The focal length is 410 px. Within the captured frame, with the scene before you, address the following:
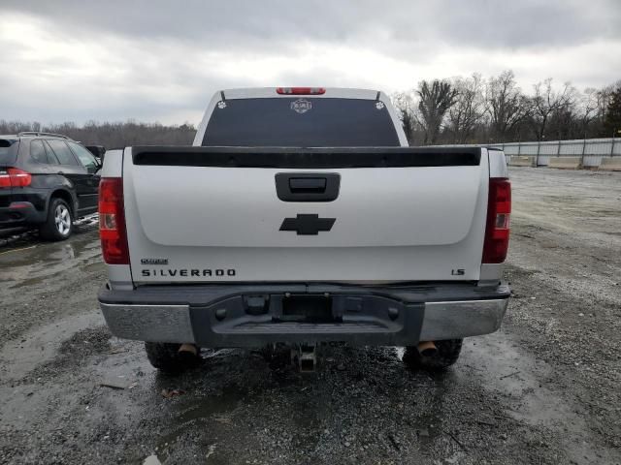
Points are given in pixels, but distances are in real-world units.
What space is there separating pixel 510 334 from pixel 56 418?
11.9ft

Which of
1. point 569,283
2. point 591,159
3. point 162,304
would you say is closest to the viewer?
point 162,304

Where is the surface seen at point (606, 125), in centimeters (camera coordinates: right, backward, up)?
(4023, -5497, 1455)

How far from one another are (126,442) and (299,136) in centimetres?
290

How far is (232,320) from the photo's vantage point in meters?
2.21

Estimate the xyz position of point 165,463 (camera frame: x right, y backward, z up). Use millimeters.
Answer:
(-766, -2139, -1222)

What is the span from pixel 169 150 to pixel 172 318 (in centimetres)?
88

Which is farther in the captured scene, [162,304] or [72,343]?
[72,343]

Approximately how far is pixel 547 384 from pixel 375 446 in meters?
1.48

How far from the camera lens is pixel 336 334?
2166 mm

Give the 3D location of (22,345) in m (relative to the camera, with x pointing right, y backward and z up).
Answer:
(-2.50, -3.52, -0.98)

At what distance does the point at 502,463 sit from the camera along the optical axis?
2.16 metres

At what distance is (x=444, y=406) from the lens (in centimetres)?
264

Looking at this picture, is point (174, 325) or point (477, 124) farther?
point (477, 124)

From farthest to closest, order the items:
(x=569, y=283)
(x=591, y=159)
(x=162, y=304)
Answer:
(x=591, y=159) → (x=569, y=283) → (x=162, y=304)

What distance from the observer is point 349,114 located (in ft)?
13.3

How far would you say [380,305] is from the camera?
2225mm

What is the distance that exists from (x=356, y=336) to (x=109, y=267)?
1.40m

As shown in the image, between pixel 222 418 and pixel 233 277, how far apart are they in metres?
0.94

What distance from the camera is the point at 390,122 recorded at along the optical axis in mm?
4047

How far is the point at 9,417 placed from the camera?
2.54 meters

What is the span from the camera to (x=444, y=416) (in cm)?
254

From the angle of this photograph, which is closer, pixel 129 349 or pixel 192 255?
pixel 192 255
